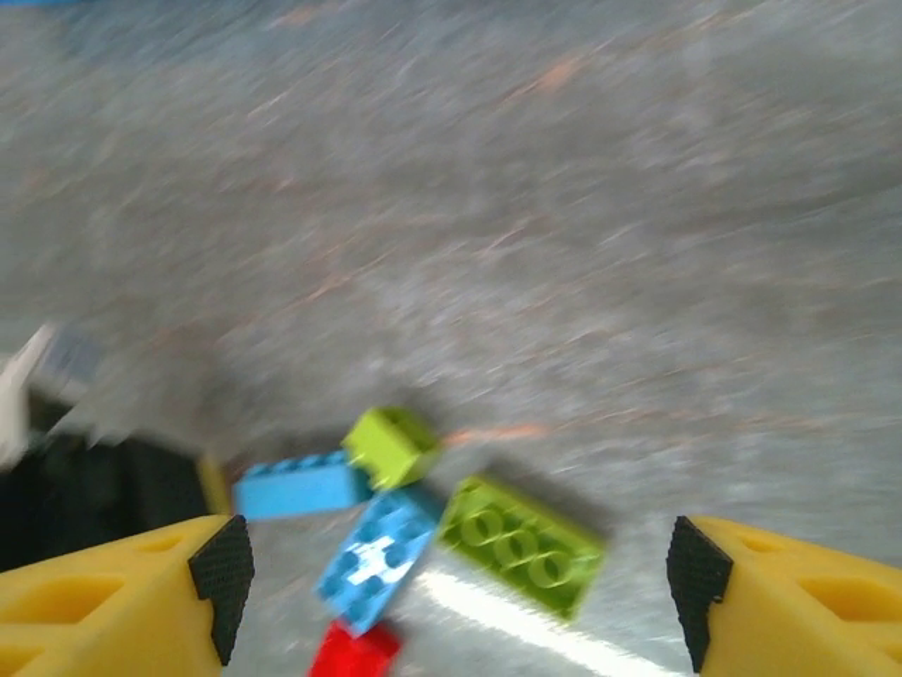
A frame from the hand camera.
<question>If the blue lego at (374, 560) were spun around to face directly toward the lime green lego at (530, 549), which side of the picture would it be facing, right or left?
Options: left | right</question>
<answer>right</answer>
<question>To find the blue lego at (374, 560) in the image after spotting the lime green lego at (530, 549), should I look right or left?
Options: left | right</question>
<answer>left</answer>
